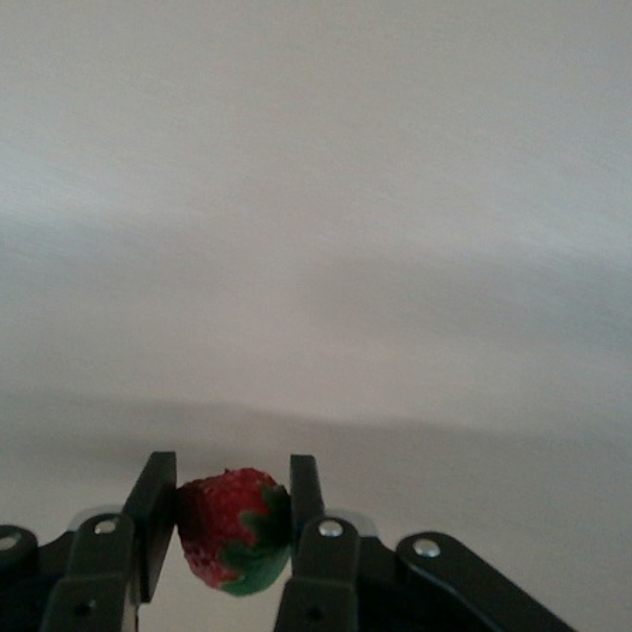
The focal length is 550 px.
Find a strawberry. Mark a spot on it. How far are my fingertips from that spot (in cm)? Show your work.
Where the fingertips would meet: pixel (231, 506), depth ≈ 16.4 cm
Strawberry: pixel (231, 529), depth ≈ 13.7 cm
Ahead = object depth − fingertip depth = 13.7 − 16.4 = -2.7 cm
Right of the fingertips ≈ 0.2 cm
Down from the fingertips ≈ -0.4 cm
Straight-line distance = √(ahead² + right² + down²) = √((-2.7)² + 0.2² + (-0.4)²) = 2.7 cm
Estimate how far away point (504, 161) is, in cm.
19.9
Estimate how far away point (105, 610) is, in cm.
8.6
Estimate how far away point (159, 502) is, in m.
0.14
